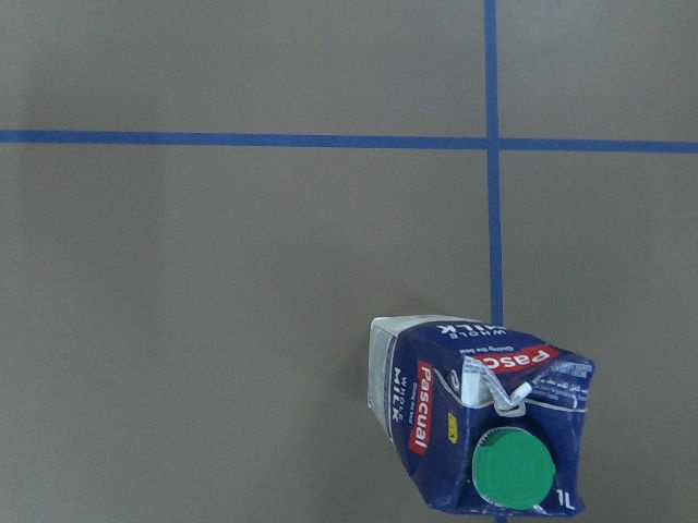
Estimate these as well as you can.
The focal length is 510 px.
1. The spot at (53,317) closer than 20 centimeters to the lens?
No.
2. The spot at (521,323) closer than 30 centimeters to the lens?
No.
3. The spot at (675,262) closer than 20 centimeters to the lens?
No.
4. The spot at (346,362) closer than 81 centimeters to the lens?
Yes.
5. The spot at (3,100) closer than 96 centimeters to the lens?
Yes.
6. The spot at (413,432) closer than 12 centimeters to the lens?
No.
